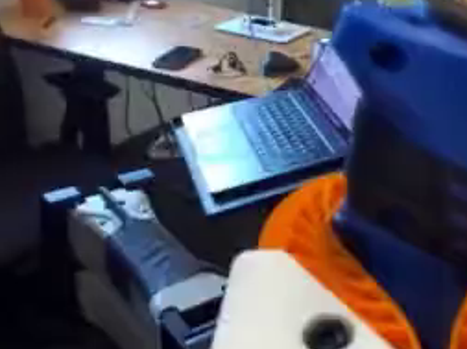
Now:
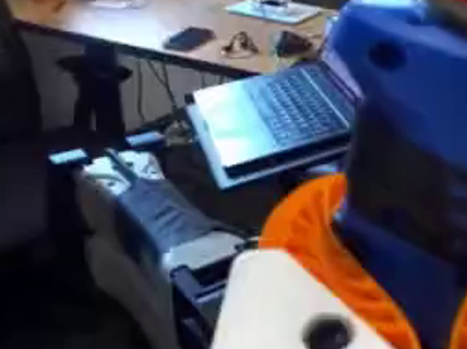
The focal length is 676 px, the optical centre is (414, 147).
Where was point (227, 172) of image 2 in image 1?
[214, 198]
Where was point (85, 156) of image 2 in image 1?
[78, 193]
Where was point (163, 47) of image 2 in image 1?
[152, 65]
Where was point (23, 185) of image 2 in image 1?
[10, 202]
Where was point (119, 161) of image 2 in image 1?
[111, 200]
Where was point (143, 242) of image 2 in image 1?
[133, 282]
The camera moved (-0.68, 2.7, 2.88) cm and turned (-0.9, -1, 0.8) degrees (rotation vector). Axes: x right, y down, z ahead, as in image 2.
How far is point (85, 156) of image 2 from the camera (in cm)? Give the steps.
Same point in image 1: (78, 193)
Lens distortion: small
Corrected for the turn = (78, 193) rotated by (0.9, 1, -0.8) degrees = (94, 187)
Shift in y = 187 - 156 = 31 px
Pixels from centre = 187 - 147 = 40 px
Depth = (focal length × move down - pixels from centre × move ahead) / shift = (676 × 2.7 - 40 × 2.88) / 31 = (1825.2 - 115.2) / 31 = 1710 / 31 = 55.2 cm
